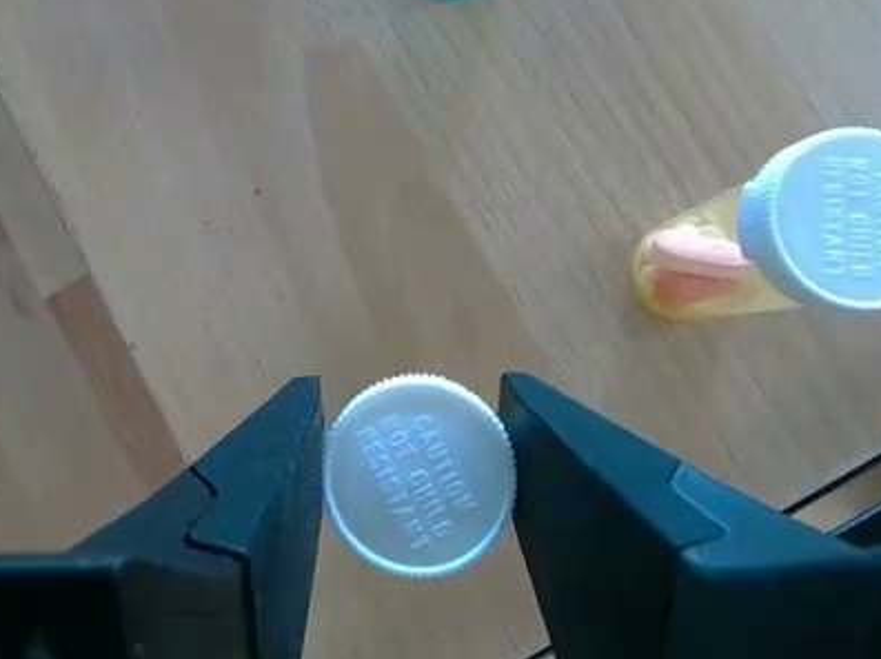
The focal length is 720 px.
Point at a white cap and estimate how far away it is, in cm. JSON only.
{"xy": [420, 469], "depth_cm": 9.6}
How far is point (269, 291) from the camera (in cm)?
16.3
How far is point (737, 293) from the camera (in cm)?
13.6
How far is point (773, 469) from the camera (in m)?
0.155
